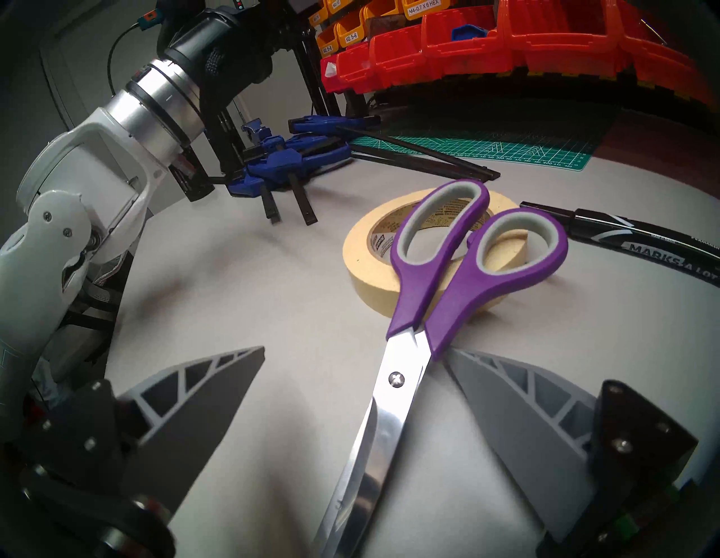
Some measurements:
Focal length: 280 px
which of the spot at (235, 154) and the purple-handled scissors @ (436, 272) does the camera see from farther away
The spot at (235, 154)
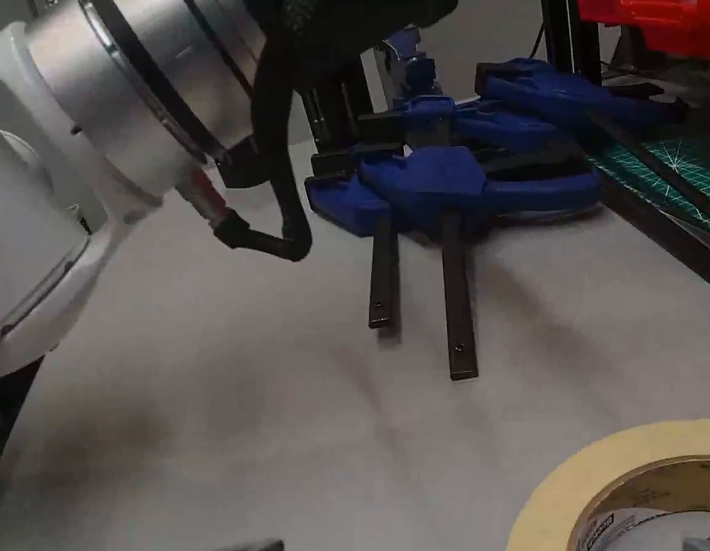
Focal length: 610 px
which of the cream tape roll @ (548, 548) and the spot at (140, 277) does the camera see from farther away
The spot at (140, 277)
